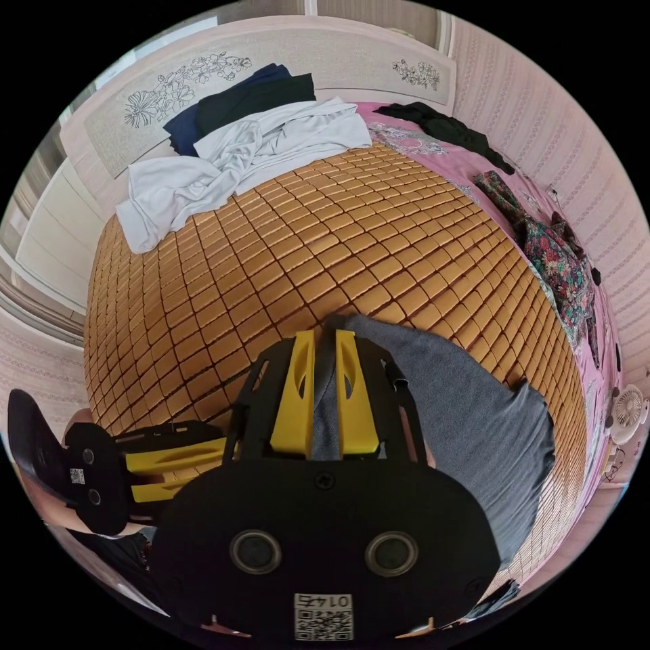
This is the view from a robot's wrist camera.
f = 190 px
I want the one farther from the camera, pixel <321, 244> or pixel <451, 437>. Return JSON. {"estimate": "pixel <321, 244>"}
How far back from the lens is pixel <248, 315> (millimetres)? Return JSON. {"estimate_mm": 189}
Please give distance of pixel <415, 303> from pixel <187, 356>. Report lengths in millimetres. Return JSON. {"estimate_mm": 256}
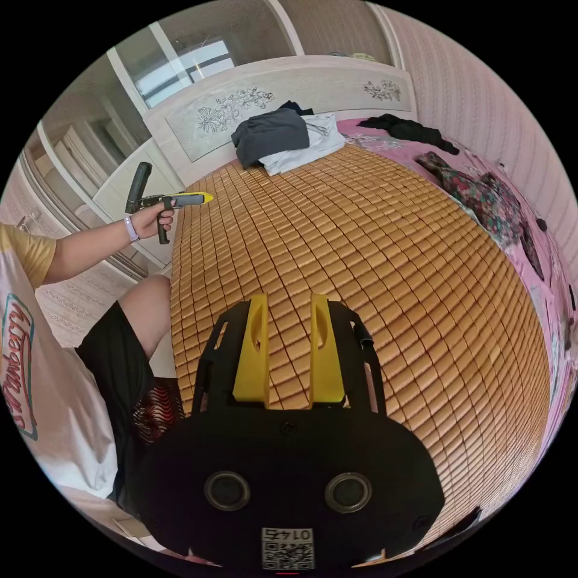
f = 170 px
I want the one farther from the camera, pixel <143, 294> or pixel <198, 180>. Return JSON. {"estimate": "pixel <198, 180>"}
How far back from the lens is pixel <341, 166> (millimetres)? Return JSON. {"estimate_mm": 464}
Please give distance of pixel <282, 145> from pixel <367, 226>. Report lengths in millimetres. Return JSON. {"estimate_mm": 463}
